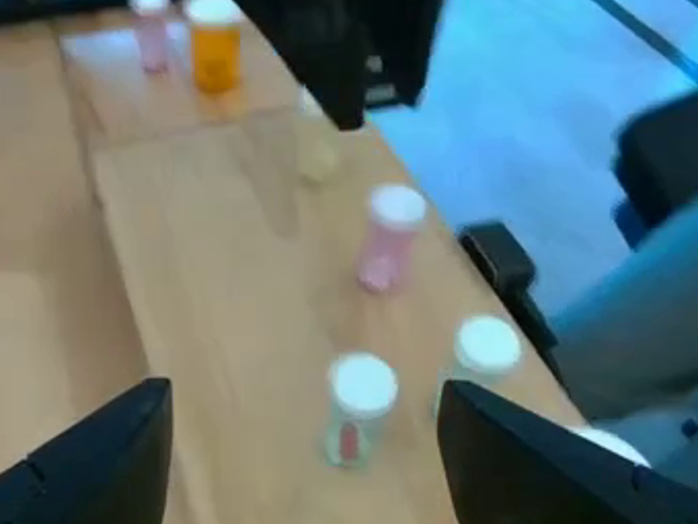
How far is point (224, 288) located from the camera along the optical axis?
371mm

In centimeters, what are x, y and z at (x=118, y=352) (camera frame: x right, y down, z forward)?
(-14.0, 5.4, 38.4)

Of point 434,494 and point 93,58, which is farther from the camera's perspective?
point 93,58

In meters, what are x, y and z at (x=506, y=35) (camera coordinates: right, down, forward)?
(0.494, -0.727, 2.294)

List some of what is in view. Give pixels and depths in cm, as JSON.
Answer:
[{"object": "small white-capped bottle", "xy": [360, 412], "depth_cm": 26.4}, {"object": "pinkish bottle", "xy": [391, 239], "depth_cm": 34.5}, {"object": "amber bottle", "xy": [214, 48], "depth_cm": 54.3}]

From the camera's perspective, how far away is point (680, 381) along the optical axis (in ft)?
2.532

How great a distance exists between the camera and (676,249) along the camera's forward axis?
75.9 cm

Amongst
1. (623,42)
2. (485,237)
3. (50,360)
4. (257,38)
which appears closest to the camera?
(50,360)

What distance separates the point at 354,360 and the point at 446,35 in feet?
7.012

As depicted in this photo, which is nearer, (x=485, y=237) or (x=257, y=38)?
(x=485, y=237)

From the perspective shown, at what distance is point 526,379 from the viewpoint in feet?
1.178

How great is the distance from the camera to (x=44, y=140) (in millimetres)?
500

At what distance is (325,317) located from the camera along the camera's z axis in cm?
36.7

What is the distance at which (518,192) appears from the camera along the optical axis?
1770mm

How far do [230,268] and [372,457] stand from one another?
0.445ft

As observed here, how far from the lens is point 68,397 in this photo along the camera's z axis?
0.360m

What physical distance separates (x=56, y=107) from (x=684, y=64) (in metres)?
2.205

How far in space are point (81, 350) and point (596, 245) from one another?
58.37 inches
